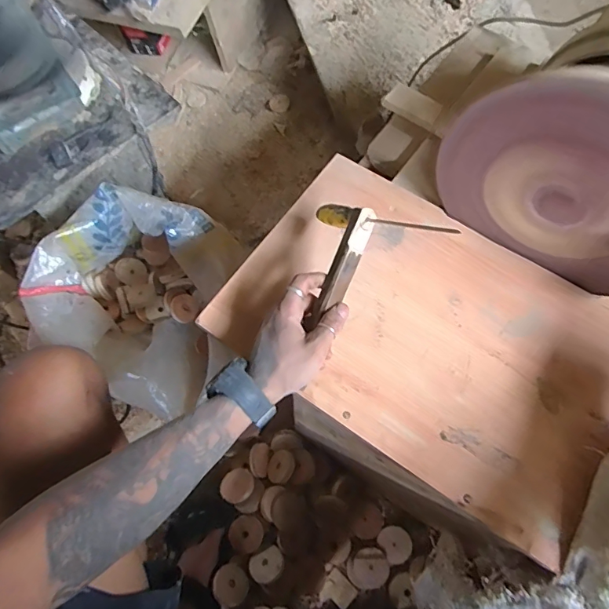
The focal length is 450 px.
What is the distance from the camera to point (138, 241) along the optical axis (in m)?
0.897

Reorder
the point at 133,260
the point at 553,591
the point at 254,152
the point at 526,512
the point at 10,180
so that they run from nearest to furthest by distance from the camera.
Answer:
the point at 553,591 < the point at 526,512 < the point at 10,180 < the point at 133,260 < the point at 254,152

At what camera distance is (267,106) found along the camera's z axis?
1166 millimetres

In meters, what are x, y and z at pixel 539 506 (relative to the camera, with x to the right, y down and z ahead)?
(0.224, 0.193, 0.425)

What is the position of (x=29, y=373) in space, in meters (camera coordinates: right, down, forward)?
(-0.273, 0.068, 0.443)

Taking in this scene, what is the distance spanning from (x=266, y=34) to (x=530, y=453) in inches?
52.69

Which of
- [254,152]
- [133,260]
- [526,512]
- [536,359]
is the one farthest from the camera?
[254,152]

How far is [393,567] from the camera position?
2.166ft

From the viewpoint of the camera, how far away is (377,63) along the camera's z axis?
1.057m

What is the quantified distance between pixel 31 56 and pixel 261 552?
729mm

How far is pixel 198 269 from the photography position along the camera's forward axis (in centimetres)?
74.8

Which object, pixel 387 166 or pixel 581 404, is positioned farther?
pixel 387 166

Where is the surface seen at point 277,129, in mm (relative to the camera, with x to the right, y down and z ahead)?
(-68, -438, 1116)

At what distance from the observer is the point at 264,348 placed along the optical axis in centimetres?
42.9

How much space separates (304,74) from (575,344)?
3.272ft

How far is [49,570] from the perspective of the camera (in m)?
0.312

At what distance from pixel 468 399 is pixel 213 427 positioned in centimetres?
26.2

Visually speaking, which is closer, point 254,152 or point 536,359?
point 536,359

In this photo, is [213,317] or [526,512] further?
[213,317]

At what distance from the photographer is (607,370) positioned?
0.478m

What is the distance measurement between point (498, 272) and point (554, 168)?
138 mm

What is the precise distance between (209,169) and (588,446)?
0.932 meters

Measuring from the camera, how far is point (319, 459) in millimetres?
686
